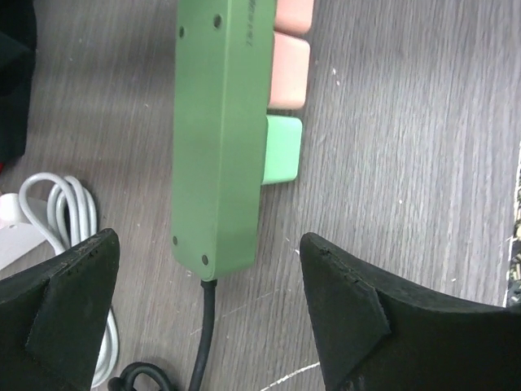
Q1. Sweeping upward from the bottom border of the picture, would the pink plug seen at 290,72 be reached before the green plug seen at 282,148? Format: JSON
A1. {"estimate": "no"}

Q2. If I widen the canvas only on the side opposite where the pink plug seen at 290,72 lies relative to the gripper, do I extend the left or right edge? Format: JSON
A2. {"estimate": "left"}

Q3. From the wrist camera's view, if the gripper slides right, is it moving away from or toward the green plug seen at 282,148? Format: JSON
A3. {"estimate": "toward"}

